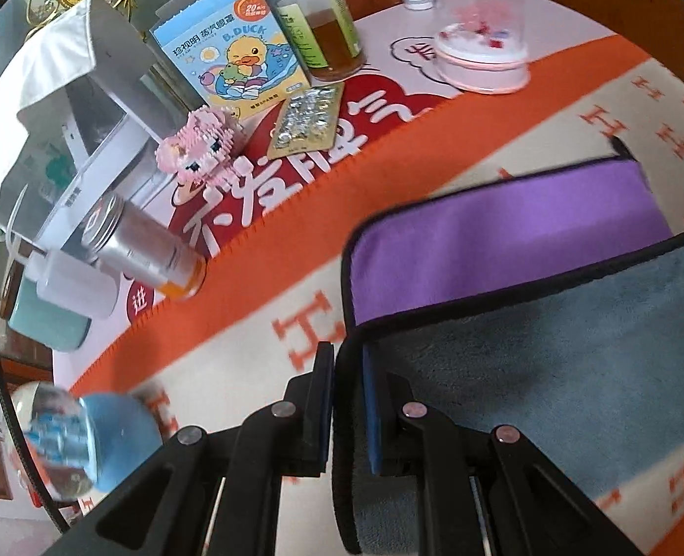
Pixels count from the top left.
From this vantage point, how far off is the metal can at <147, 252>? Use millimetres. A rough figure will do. 204
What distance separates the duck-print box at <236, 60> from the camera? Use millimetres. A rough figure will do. 261
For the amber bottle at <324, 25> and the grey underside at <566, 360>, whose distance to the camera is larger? amber bottle
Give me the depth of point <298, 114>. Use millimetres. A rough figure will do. 294
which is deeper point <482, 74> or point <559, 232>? point <482, 74>
